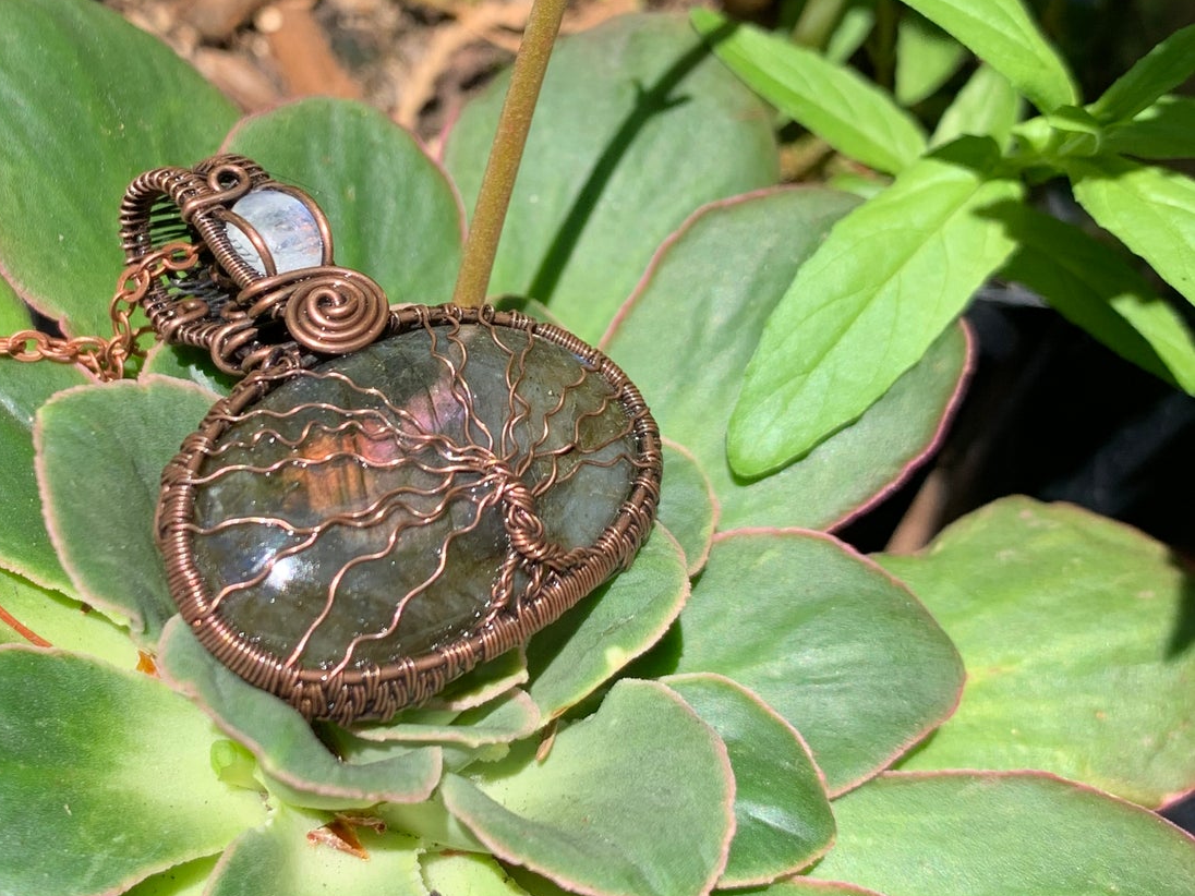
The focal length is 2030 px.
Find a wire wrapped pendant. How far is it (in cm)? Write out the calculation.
Pixel: (370, 458)
Endpoints: (127, 193), (538, 626)
Span in the image = √((538 - 127)² + (626 - 193)²) = 597 px
Actual span ≈ 5.0 cm
Depth = focal length × actual span / span in the image = 2030 × 5.0 / 597 = 17.0 cm
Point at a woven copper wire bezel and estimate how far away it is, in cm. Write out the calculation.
Pixel: (471, 646)
Endpoints: (190, 621), (660, 458)
Span in the image = √((660 - 190)² + (621 - 458)²) = 497 px
Actual span ≈ 4.0 cm
Depth = focal length × actual span / span in the image = 2030 × 4.0 / 497 = 16.3 cm
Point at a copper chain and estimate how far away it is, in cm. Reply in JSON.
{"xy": [49, 347], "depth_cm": 19.5}
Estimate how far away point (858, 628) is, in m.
0.184
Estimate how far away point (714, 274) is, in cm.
20.7
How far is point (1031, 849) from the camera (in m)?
0.179
